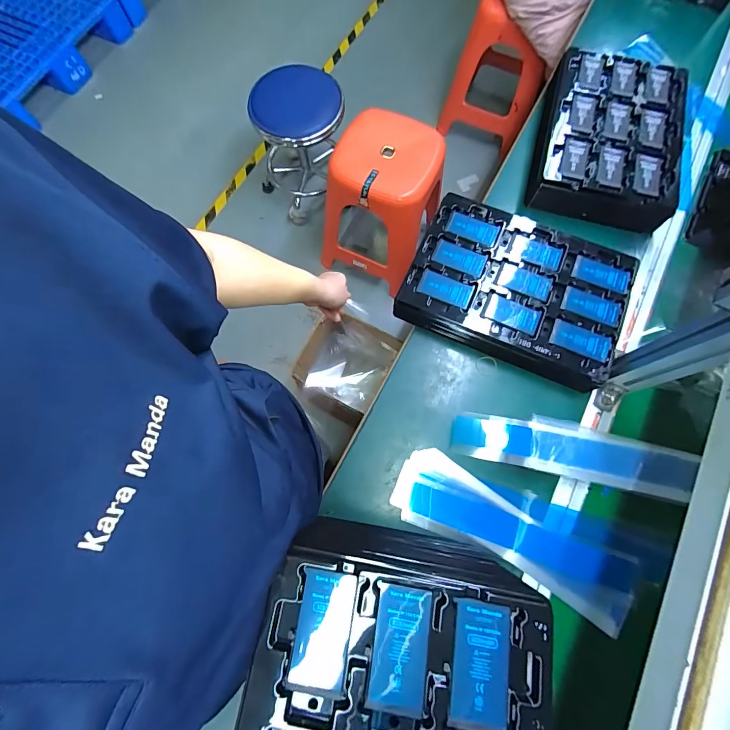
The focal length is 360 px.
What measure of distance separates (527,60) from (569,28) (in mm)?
178

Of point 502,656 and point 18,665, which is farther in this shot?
point 502,656

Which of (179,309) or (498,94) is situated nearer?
(179,309)

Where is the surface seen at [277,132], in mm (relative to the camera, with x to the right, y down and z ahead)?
(-281, -747, 1160)

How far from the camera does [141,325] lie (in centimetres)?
17.4

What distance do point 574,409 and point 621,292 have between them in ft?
0.646

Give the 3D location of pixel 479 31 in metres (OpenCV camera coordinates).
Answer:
(0.393, -1.149, 1.246)

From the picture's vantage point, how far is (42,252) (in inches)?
5.60

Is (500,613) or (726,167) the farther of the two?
(726,167)

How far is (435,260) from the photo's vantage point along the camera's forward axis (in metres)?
0.597

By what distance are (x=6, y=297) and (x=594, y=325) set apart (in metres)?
0.634

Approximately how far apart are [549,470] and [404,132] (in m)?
0.960

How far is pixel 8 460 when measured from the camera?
0.436 feet

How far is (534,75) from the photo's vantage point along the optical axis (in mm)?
1259

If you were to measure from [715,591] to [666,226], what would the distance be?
600mm

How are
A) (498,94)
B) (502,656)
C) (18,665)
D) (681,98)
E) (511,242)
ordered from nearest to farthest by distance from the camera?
1. (18,665)
2. (502,656)
3. (511,242)
4. (681,98)
5. (498,94)

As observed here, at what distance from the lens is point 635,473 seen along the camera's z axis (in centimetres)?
50.9

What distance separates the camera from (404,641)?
0.288m

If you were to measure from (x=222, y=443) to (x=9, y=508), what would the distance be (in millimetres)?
93

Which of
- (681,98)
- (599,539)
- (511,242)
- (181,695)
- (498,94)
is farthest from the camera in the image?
(498,94)

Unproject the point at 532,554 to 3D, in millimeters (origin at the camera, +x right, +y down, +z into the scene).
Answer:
(232, 263, 503)

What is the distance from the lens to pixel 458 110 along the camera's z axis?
1.483 metres

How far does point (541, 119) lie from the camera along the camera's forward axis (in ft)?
2.308
